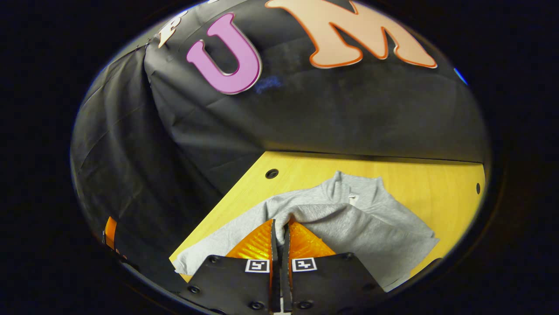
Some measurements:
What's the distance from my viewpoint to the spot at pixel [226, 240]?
32.7 cm

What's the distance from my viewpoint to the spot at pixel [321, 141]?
44.7 cm

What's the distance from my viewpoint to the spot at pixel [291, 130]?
46.6 cm

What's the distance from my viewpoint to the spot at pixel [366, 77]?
22.7 cm

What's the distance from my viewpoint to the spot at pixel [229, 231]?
35.6 cm

